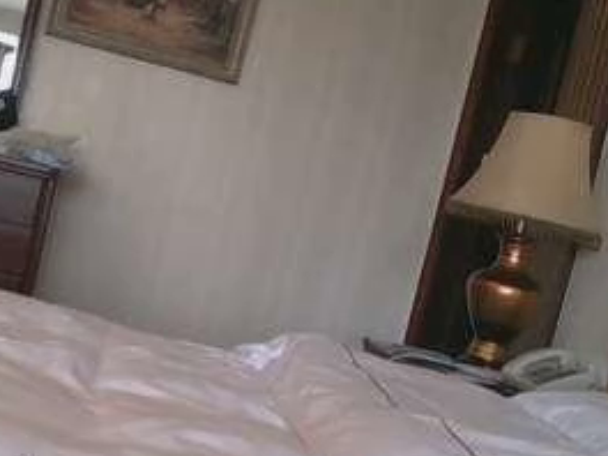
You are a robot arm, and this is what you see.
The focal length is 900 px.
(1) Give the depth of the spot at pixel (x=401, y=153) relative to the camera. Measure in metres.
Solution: About 3.972 metres
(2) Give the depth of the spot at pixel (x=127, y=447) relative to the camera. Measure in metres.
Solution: About 0.891 metres
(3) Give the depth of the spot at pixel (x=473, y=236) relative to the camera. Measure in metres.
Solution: About 3.899 metres
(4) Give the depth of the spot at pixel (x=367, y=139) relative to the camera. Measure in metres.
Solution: About 3.937 metres
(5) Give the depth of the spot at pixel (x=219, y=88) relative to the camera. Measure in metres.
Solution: About 3.789 metres
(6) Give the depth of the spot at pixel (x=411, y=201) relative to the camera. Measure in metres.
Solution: About 3.992 metres
